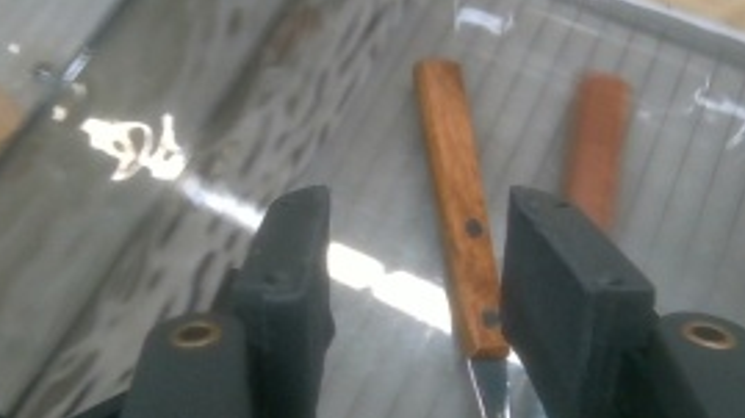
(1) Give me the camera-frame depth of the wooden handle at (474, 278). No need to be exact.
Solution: 7 in.
